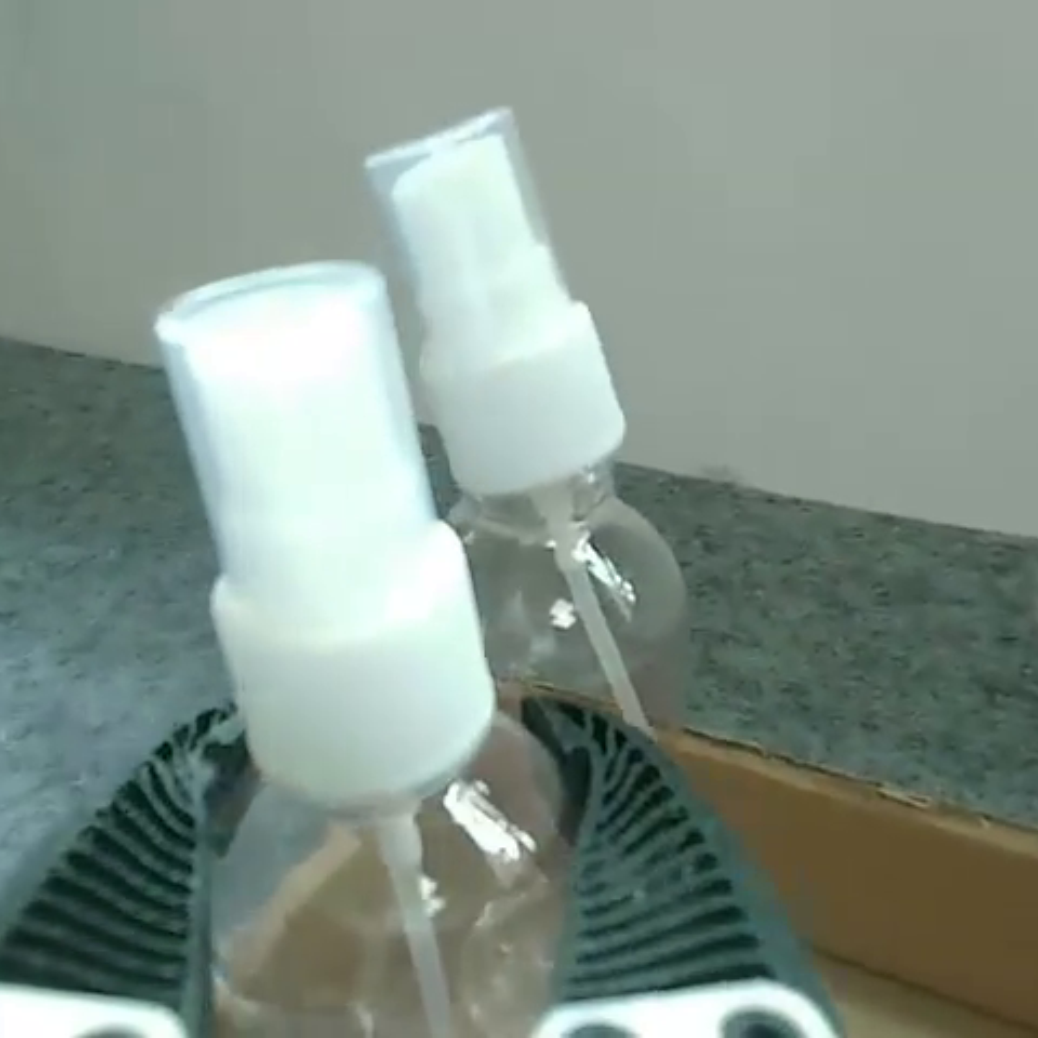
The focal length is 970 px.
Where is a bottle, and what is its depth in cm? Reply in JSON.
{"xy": [576, 578], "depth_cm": 12.2}
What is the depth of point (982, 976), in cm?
16.1
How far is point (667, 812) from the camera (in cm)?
9.4
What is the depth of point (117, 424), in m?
0.39
